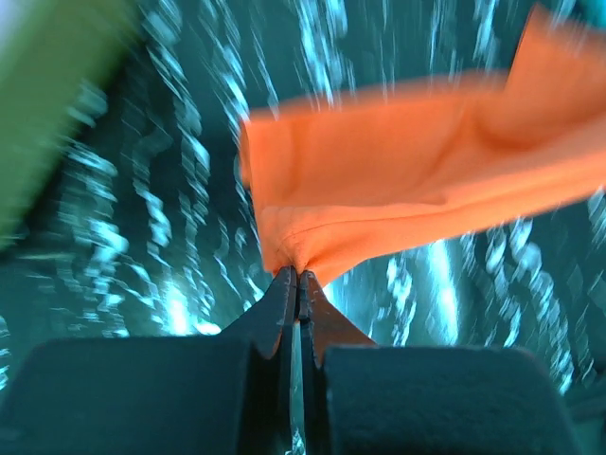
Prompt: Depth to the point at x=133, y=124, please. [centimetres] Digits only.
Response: 39.1

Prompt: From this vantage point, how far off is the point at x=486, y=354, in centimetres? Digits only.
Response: 3.3

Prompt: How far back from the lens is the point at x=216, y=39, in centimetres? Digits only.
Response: 40.9

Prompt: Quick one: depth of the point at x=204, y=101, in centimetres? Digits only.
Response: 40.4

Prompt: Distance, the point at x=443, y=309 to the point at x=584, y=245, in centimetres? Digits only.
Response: 21.5

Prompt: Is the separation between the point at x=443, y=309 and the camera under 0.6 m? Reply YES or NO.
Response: YES

